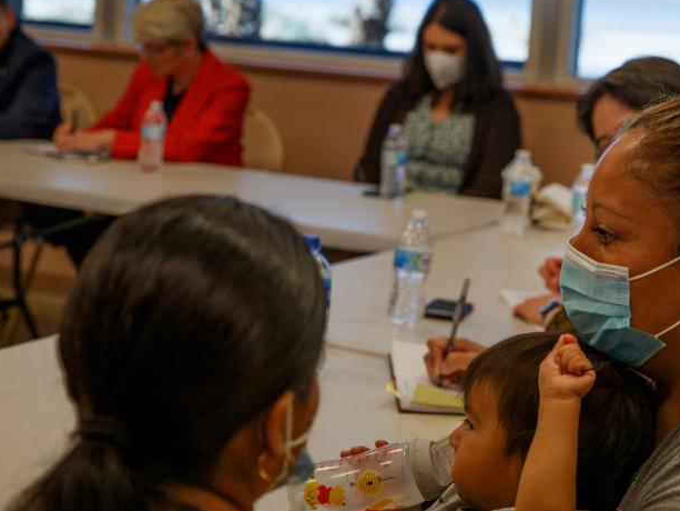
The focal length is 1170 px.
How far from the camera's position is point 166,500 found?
2.91 feet

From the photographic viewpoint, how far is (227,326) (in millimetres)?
872

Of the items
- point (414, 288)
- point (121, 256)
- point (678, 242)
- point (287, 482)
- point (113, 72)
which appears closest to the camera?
point (121, 256)

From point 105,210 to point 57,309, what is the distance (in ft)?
6.12

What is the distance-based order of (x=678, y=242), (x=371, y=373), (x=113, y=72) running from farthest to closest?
(x=113, y=72), (x=371, y=373), (x=678, y=242)

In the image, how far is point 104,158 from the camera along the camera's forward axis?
4459mm

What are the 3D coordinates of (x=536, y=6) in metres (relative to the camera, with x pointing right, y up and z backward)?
(0.85, 1.08, -5.09)

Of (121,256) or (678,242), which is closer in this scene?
(121,256)

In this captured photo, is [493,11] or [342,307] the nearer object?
[342,307]

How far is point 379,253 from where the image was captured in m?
3.23

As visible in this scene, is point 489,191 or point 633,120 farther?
point 489,191

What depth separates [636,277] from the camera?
1378mm

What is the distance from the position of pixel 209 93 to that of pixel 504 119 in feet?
3.77

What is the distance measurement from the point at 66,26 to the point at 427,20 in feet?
7.84

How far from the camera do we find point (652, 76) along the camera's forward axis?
9.70ft

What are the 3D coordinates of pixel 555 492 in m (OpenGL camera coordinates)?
(0.23, -0.25, -1.26)

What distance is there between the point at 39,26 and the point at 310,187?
264 centimetres

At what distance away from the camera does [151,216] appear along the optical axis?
92cm

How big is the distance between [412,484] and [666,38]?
3.78 metres

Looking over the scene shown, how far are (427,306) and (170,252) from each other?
1.78 metres

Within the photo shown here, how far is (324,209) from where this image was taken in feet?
12.3

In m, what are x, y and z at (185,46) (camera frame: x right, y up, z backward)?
(-0.61, 0.83, -4.65)

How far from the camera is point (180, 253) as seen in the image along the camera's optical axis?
2.89ft
